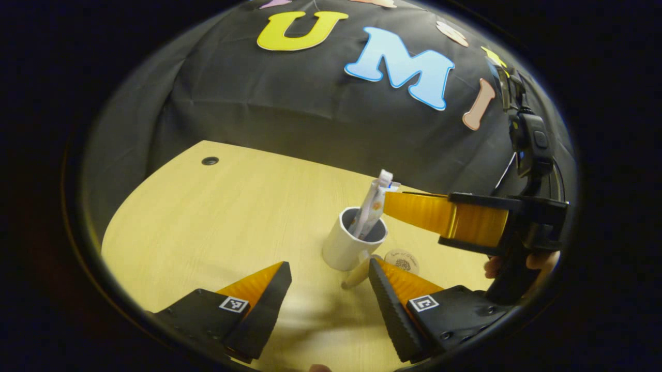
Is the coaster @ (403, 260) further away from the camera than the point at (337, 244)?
Yes

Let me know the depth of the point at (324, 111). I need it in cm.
46.9 cm.

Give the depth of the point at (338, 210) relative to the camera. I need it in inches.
About 16.3 in.

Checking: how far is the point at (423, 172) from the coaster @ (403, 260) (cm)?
That's roughly 45.2 cm.

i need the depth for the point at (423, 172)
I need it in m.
I'd estimate 0.609 m.

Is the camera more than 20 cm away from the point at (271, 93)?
Yes

